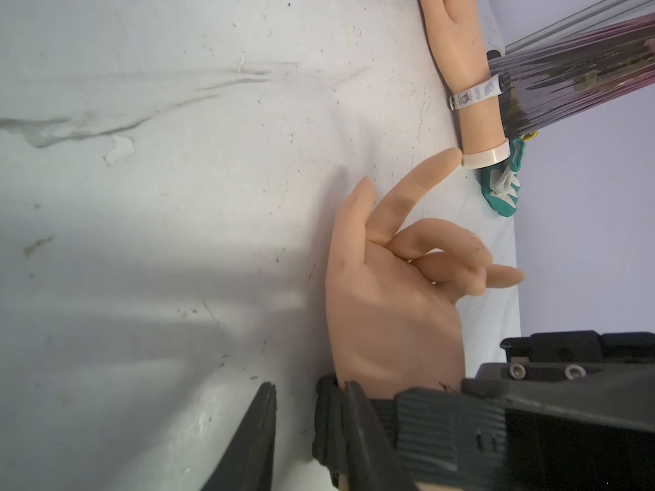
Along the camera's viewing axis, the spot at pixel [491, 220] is 0.464m out.
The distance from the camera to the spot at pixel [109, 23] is 0.084m.
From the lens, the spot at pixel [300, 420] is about 0.137m away.
